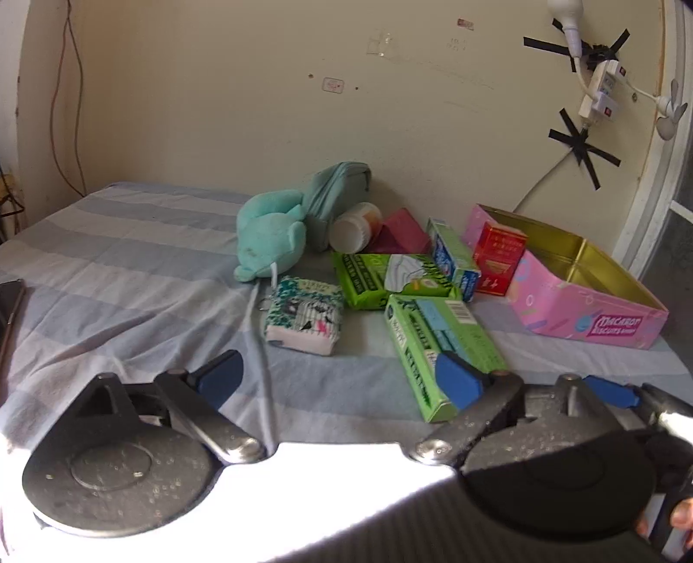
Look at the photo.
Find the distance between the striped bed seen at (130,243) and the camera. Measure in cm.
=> 33.9 cm
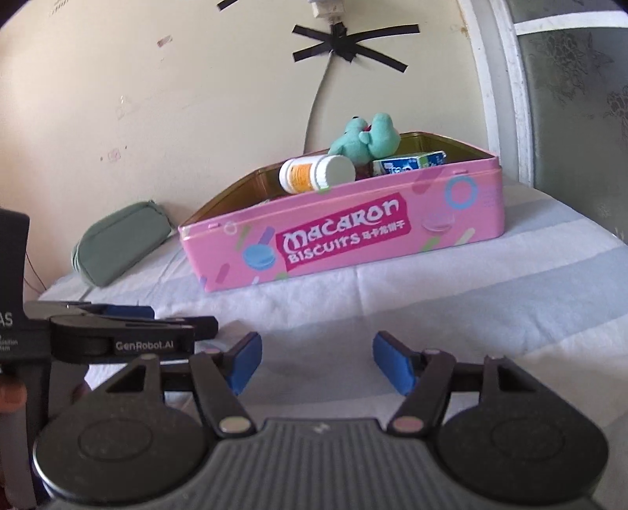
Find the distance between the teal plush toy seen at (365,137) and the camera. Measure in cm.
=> 36.6 cm
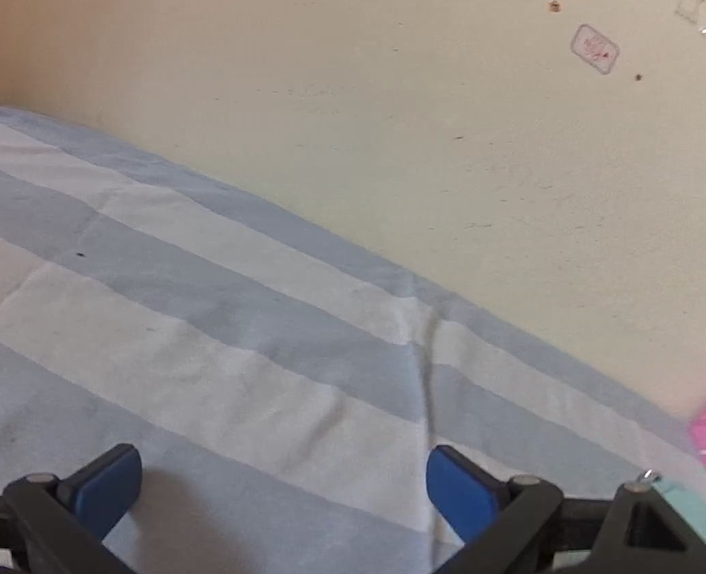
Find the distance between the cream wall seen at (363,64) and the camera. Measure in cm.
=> 32.6 cm
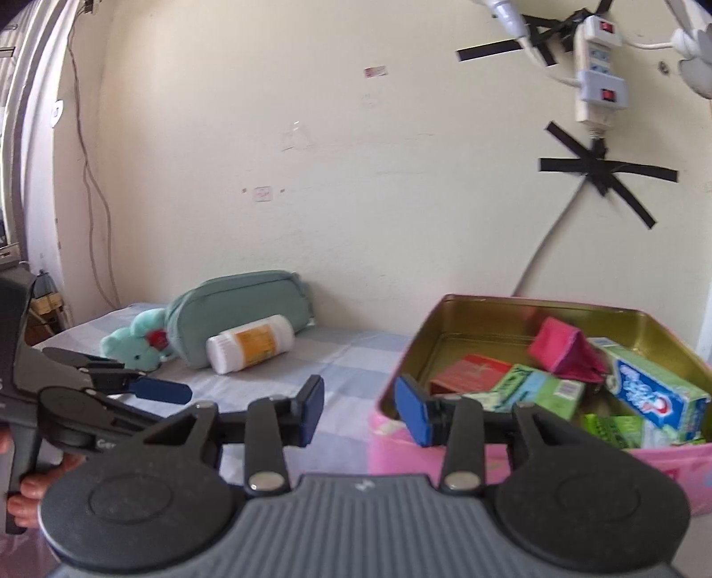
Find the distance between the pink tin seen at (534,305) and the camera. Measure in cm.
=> 39.9 cm
